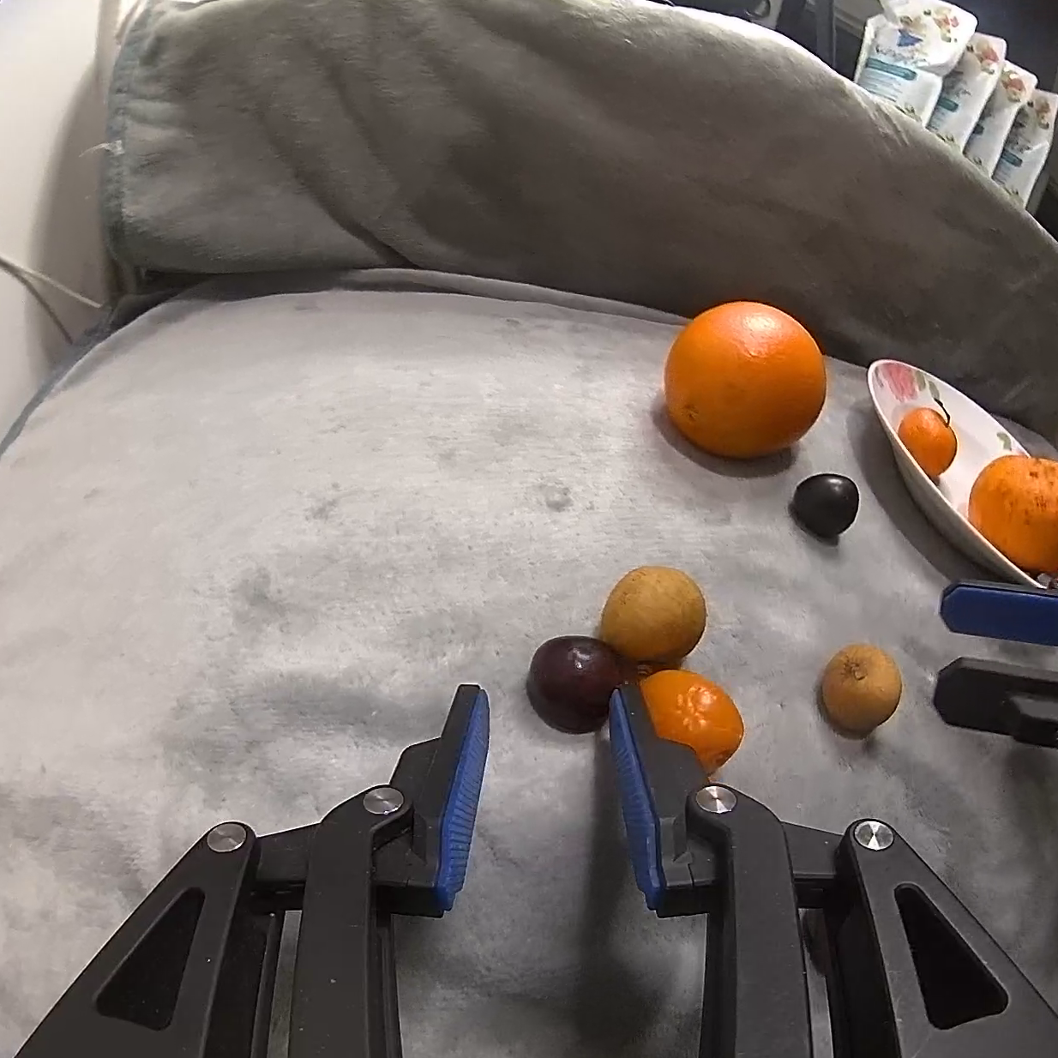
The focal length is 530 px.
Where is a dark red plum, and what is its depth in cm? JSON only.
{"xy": [574, 682], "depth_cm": 12.3}
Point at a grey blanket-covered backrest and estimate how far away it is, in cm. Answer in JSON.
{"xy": [561, 150], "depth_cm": 20.6}
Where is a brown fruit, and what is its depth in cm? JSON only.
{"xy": [652, 615], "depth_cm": 13.0}
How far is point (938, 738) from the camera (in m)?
0.137
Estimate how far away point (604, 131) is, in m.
0.197
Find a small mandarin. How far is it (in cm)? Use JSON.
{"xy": [694, 716], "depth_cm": 11.6}
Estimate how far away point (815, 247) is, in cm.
24.8
